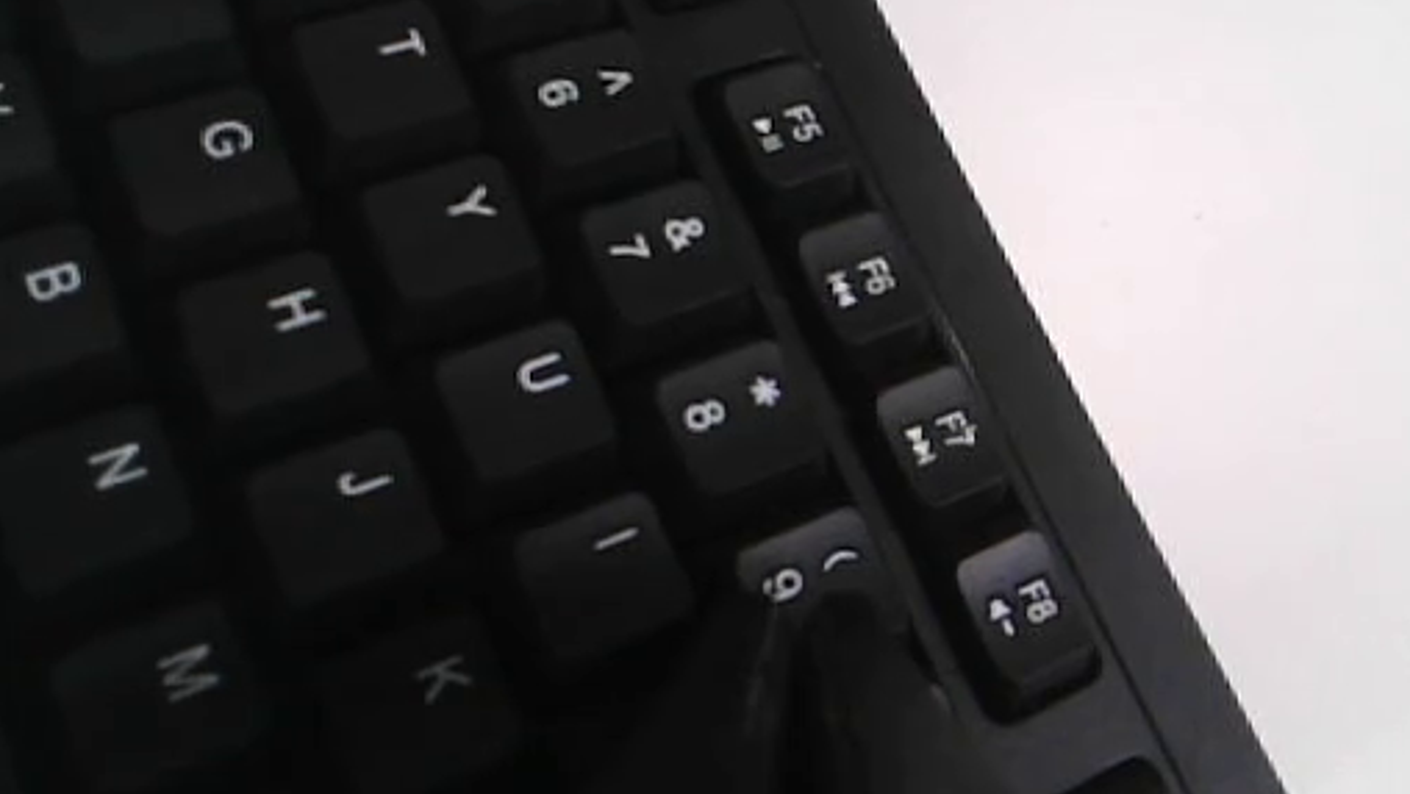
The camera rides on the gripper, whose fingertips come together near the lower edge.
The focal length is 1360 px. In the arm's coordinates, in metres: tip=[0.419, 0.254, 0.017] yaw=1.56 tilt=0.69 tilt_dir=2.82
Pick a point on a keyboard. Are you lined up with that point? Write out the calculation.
Keyboard: at (451, 259)
Spot straight below the gripper: (768, 766)
Gap right in the picture ≈ -0.034 m
Gap up in the picture ≈ 0.048 m
Picture right, in the arm's axes = (cos(yaw), sin(yaw)) = (cos(1.56), sin(1.56)) = (0.011, 1.000)
Picture up, in the arm's axes = (-sin(yaw), cos(yaw)) = (-1.000, 0.011)
Move = gap right × picture right + gap up × picture up = -0.034 × (0.011, 1.000) + 0.048 × (-1.000, 0.011) = (-0.048, -0.033) m
Target = tip + move = (0.419, 0.254) + (-0.048, -0.033) = (0.371, 0.221) m
Distance to move = √((-0.048)² + (-0.033)²) = 0.058 m
Lined up (within 0.02 m)? 0.058 ≥ 0.02, so no
